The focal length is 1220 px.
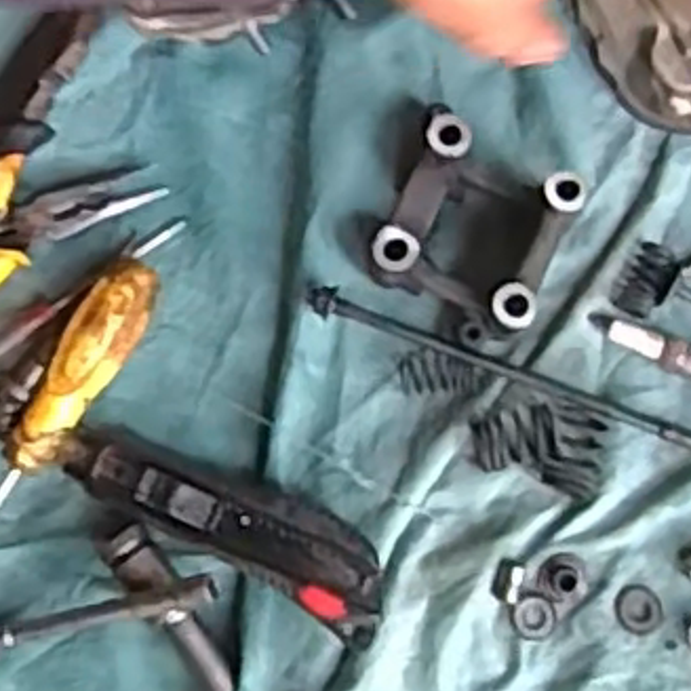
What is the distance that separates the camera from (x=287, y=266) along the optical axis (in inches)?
21.08

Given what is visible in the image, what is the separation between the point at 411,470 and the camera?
520 millimetres

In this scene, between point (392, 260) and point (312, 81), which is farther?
point (312, 81)

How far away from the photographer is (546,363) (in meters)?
0.526

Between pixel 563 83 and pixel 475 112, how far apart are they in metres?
0.045

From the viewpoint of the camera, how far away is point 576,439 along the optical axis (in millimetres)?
519

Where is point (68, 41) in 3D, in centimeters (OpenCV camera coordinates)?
(-12.5, -13.7, 54.2)

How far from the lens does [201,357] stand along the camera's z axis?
53.8 cm

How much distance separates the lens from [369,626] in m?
0.495

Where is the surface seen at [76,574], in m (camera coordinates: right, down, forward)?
(-0.112, 0.094, 0.526)

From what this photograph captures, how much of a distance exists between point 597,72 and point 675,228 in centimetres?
8.1

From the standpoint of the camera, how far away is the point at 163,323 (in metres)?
0.542

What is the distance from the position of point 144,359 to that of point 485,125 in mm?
185

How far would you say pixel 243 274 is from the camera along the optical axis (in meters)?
0.542

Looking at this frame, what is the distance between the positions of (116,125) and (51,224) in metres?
0.057

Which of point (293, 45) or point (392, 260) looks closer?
point (392, 260)

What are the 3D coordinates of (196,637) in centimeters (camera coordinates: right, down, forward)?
(-5.9, 11.6, 50.6)

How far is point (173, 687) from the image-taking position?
1.695 ft

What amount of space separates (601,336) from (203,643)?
0.209m

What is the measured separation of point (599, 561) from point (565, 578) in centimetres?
1.7
